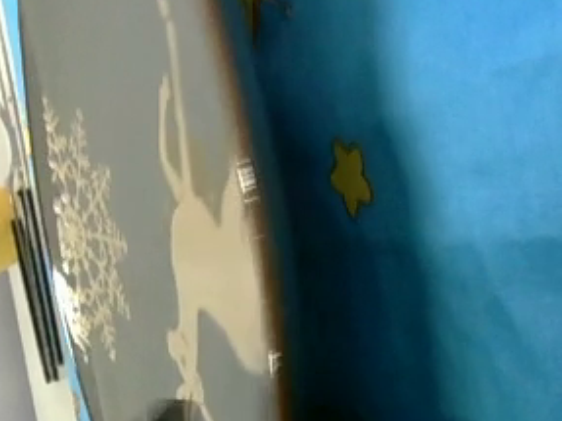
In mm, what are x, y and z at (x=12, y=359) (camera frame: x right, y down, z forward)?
(-272, 150, 759)

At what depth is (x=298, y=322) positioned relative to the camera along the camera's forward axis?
10.8cm

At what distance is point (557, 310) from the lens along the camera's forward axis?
91mm

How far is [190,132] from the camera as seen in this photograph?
0.550ft

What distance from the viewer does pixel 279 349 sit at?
0.107 meters

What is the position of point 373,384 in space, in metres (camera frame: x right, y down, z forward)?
(0.016, 0.030, 0.130)

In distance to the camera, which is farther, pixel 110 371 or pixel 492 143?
pixel 110 371

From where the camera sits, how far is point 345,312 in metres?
0.135

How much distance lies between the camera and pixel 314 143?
0.456 feet

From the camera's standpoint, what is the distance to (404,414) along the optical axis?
12.2 cm

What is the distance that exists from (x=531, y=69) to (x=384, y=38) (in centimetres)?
3.0

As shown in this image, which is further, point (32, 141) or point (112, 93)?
point (32, 141)

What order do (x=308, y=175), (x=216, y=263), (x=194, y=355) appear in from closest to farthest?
(x=308, y=175) → (x=216, y=263) → (x=194, y=355)

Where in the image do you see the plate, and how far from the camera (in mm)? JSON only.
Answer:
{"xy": [138, 233], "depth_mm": 227}

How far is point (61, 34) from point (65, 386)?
29.8 cm

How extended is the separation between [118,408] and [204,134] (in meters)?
0.135

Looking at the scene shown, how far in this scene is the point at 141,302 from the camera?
9.19 inches

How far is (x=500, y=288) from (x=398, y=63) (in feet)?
0.118
